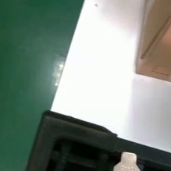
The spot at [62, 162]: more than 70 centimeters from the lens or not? no
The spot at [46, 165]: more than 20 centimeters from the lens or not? yes
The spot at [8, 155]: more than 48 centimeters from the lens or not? yes
